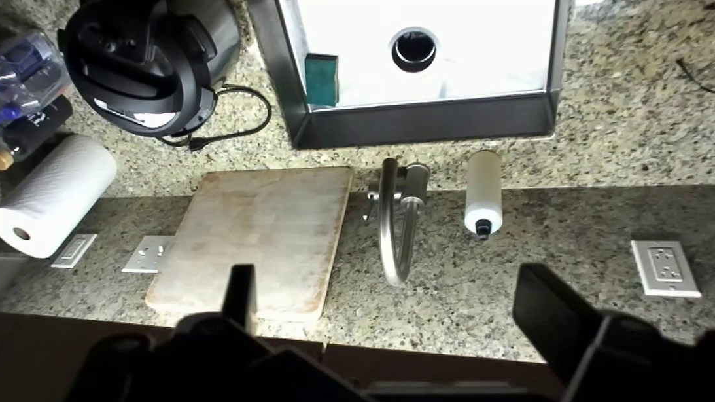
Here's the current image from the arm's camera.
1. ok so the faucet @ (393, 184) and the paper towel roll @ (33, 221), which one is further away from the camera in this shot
paper towel roll
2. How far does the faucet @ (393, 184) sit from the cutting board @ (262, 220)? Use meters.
0.382
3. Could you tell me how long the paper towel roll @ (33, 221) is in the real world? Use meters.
0.319
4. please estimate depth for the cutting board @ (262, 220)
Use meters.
1.030
